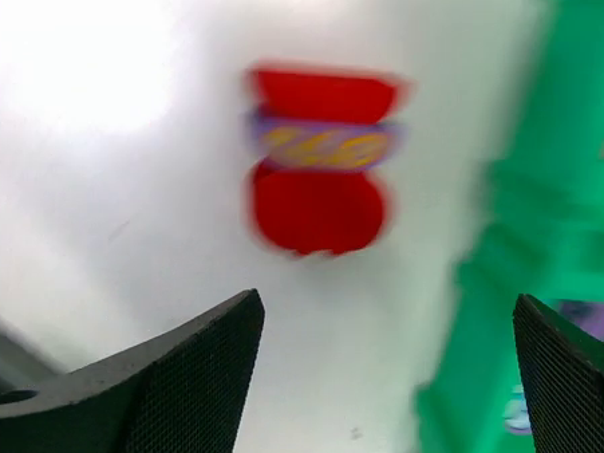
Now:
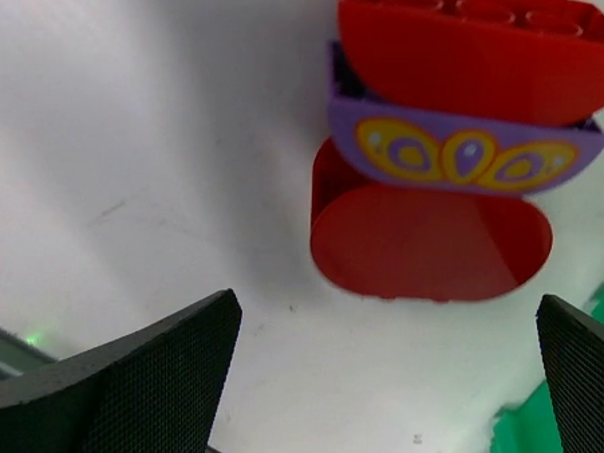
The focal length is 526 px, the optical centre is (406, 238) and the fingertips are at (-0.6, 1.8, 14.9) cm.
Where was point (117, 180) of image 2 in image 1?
[125, 206]
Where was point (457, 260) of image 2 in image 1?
[333, 220]
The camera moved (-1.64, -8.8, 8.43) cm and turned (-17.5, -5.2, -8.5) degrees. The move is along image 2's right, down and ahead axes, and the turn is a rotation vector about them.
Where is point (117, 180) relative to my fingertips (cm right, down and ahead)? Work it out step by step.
In image 1: (125, 206)
Lens distortion: small
Corrected for the turn = (125, 206) rotated by (17.5, 5.2, 8.5) degrees = (185, 1)
Disparity in y = 1 - 180 = -179 px
Pixels from centre = 1 - 238 = -237 px
Depth = (focal length * move down - pixels from centre * move ahead) / disparity = (526 * (-8.8) - (-237) * 8.43) / (-179) = (-4628.8 - (-1997.91)) / (-179) = -2630.89 / (-179) = 14.7 cm
Right of the camera = (x - centre x) * depth / focal length = (117 - 406) * 14.7 / 526 = -8.1 cm
Down from the camera = (y - centre y) * depth / focal length = (180 - 238) * 14.7 / 526 = -1.6 cm
From the fingertips = (right, down, depth) - fingertips = (-8.1, -1.6, 14.7) - (-0.6, 1.8, 14.9) = (-7.5, -3.4, -0.2) cm
Would closing now pinch that exact spot? no
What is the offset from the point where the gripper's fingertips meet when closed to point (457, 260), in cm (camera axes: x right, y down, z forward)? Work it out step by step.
In image 1: (333, 220)
Lens distortion: small
Corrected for the turn = (333, 220) rotated by (17.5, 5.2, 8.5) degrees = (394, 46)
Disparity in y = 46 - 260 = -214 px
Pixels from centre = 46 - 238 = -192 px
Depth = (focal length * move down - pixels from centre * move ahead) / disparity = (526 * (-8.8) - (-192) * 8.43) / (-214) = (-4628.8 - (-1618.56)) / (-214) = -3010.24 / (-214) = 14.1 cm
Right of the camera = (x - centre x) * depth / focal length = (457 - 406) * 14.1 / 526 = 1.4 cm
Down from the camera = (y - centre y) * depth / focal length = (260 - 238) * 14.1 / 526 = 0.6 cm
From the fingertips = (right, down, depth) - fingertips = (1.4, 0.6, 14.1) - (-0.6, 1.8, 14.9) = (2.0, -1.2, -0.8) cm
Would closing now pinch that exact spot? maybe
